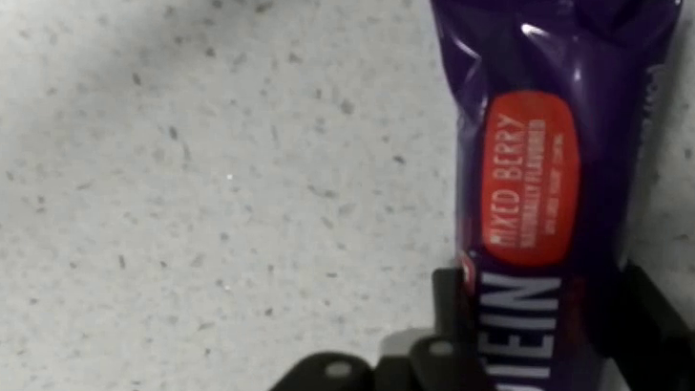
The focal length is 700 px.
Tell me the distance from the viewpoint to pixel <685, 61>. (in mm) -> 141mm.
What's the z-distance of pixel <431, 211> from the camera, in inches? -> I'd estimate 6.5in.
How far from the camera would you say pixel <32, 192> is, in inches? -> Looks like 7.1in.
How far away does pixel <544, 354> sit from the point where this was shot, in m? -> It's about 0.148m away.
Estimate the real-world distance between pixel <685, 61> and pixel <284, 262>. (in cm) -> 10.4cm or so.
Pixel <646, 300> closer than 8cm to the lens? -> no
